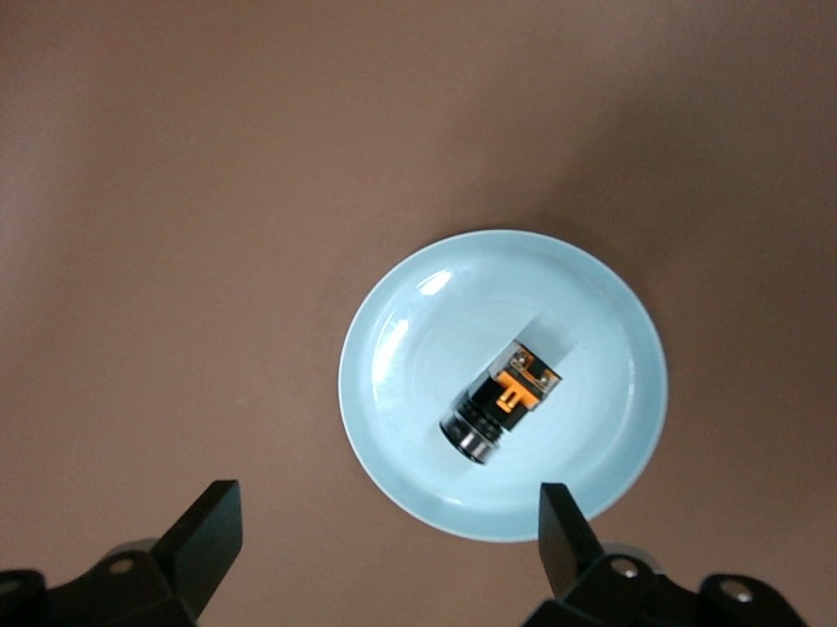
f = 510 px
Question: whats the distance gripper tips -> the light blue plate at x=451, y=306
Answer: 15.2 centimetres

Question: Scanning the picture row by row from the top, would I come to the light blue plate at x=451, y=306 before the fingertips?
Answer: yes

